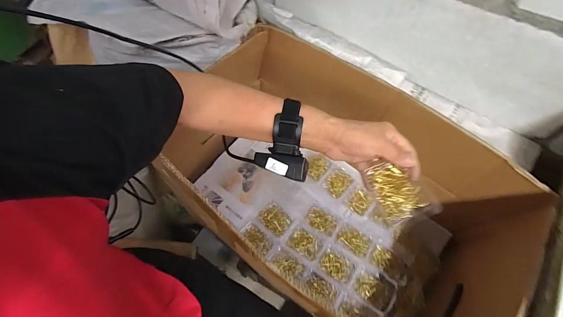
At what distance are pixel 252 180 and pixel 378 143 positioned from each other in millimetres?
422

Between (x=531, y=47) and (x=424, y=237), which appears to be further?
(x=424, y=237)

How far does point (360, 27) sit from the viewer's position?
59.3 centimetres

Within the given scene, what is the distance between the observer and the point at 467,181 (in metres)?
0.532

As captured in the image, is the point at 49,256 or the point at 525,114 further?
the point at 525,114

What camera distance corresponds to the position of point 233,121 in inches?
14.19

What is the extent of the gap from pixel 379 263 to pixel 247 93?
49.9cm

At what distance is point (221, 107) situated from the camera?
0.352 m

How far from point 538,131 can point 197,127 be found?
1.975 ft

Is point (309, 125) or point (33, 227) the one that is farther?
point (309, 125)

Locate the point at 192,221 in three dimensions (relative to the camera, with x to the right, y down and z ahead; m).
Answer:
(-0.312, 0.223, 1.053)

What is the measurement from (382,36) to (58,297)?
0.615 m

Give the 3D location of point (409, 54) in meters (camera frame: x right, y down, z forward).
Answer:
(0.250, -0.202, 0.585)

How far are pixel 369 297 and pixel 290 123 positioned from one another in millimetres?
459

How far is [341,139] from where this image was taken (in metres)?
0.366

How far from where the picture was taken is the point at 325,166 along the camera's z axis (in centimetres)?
75.9

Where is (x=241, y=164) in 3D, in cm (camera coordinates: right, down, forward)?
(-10.0, 1.4, 75.3)

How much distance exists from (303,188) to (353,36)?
0.357m

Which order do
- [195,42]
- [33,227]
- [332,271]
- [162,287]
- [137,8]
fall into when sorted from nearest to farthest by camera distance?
[33,227], [162,287], [195,42], [137,8], [332,271]

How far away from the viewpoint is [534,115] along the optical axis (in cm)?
53.2

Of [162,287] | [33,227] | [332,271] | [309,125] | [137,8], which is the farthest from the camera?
[332,271]

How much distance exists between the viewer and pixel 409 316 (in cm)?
61.7

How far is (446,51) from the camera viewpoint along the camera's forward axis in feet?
1.777
